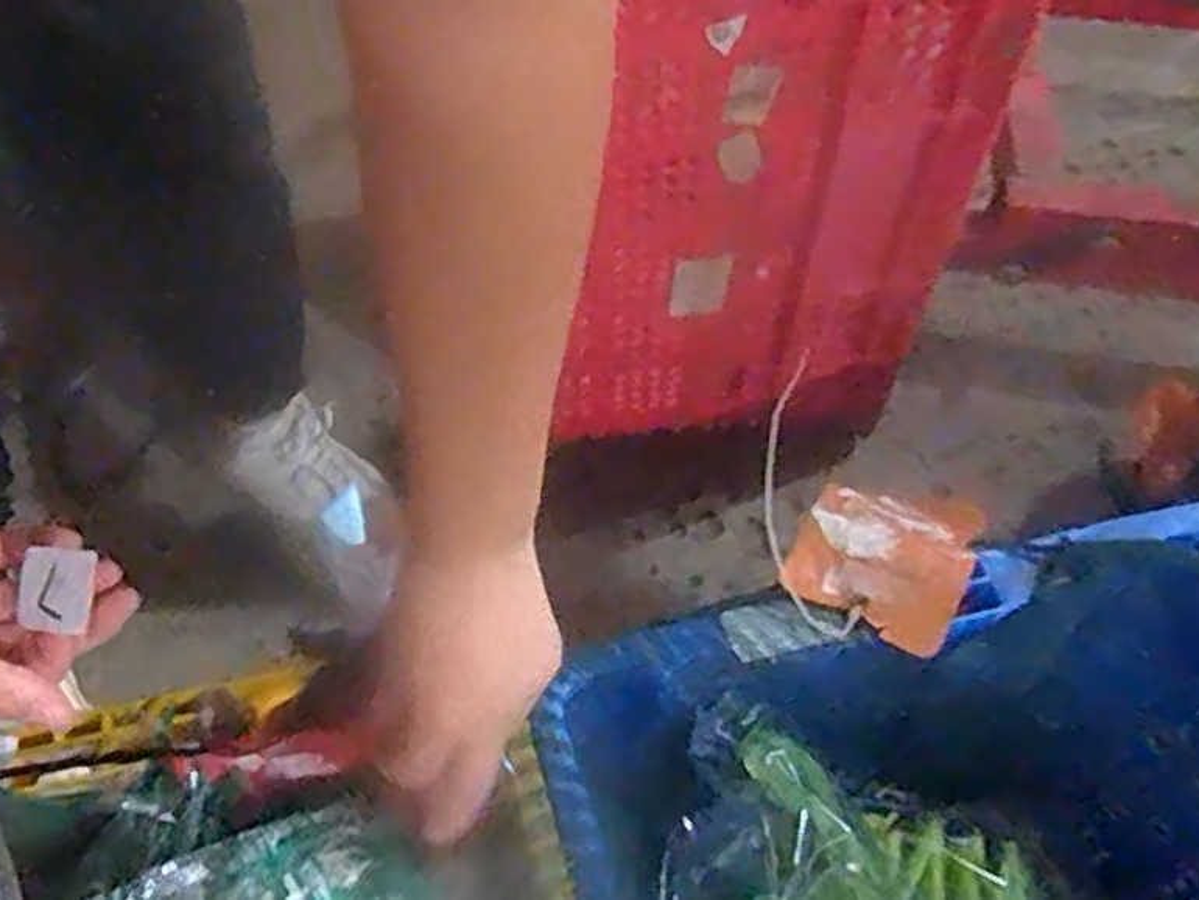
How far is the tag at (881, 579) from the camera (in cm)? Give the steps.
Opposite edges: (801, 519), (967, 590)
Physical size ~ 9.0 cm
Size in pixels = sqrt((967 - 801)**2 + (590 - 519)**2) = 181 px
Focal length ~ 1000 px
Distance from the camera = focal length * physical size / size in pixels = 1000 * 9.0 / 181 = 49.7 cm
